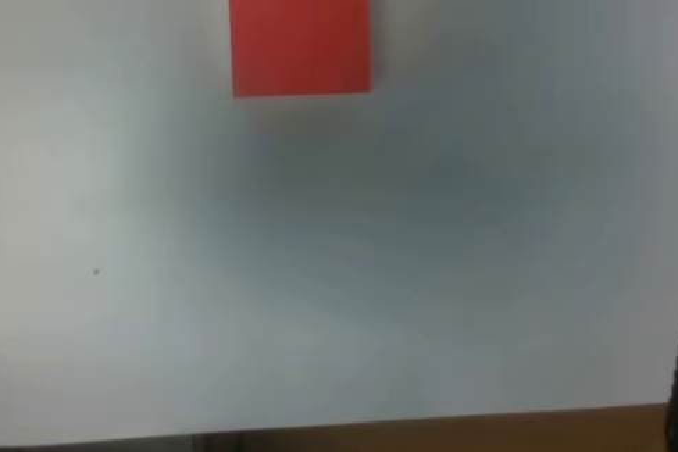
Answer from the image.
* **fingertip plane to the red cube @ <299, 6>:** 13.4 cm.
